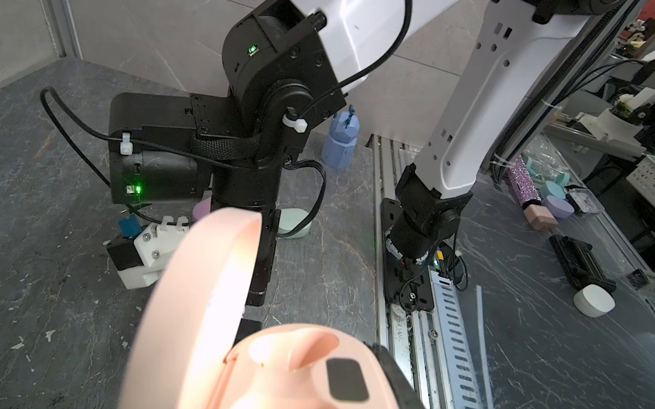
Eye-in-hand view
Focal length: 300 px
Which has the lower depth value, pixel (x=287, y=280) or the open peach case at (x=295, y=408)?
Answer:
open peach case at (x=295, y=408)
Tell me the distance from the camera to pixel (x=338, y=220). Measure in mm. Leave out the unit.
Answer:
516
Where along the depth axis is pixel (x=403, y=337), counting from the camera? Measure in mm. Leave out the unit.
Answer:
410
does pixel (x=509, y=42) exceed 170 millimeters in distance from the camera
Answer:
yes
Between pixel (x=71, y=393) and pixel (x=377, y=118), what's closest to the camera?
Answer:
pixel (x=71, y=393)
Depth of pixel (x=551, y=176) from the viewer? Measure in mm. Leave out the unit.
Answer:
797
